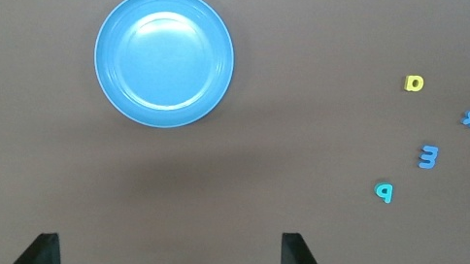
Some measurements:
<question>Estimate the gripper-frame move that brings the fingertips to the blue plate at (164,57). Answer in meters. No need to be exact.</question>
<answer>Travel 0.04 m to the left, 0.09 m up and 0.40 m forward.</answer>
